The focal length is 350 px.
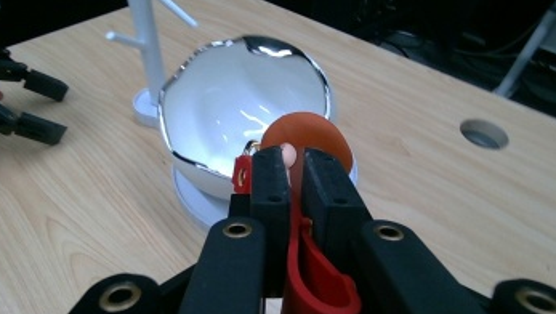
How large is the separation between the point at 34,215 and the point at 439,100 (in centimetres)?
44.0

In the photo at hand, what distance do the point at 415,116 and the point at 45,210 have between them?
0.38 m

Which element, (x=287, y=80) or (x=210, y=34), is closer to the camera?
(x=287, y=80)

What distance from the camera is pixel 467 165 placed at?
35.1 cm

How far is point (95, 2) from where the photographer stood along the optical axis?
77.7 cm

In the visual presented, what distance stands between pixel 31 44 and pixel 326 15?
4.379ft

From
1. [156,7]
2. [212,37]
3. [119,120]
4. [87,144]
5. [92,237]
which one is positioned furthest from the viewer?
[156,7]

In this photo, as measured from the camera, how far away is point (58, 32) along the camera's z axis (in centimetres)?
50.1

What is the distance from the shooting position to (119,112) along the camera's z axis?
381 mm

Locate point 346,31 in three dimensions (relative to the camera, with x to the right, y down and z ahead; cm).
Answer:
(31.6, -57.9, 162.9)

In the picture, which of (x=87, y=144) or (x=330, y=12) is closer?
(x=87, y=144)

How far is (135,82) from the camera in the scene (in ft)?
1.39

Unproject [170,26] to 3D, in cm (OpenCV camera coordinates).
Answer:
(-16.3, -19.8, 52.6)

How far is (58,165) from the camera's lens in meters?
0.32

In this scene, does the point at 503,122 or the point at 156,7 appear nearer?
the point at 503,122

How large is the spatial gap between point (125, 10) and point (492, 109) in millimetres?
551

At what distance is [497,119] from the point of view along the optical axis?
406mm

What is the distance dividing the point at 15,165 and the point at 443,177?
16.11 inches

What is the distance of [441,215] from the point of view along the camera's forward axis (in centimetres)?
30.7

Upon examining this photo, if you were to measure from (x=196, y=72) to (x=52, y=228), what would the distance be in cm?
17.4

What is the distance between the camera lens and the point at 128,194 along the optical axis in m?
0.30

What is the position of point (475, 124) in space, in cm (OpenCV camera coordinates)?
(22.5, -3.7, 40.6)

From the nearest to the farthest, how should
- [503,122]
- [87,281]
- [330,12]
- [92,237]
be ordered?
[87,281], [92,237], [503,122], [330,12]
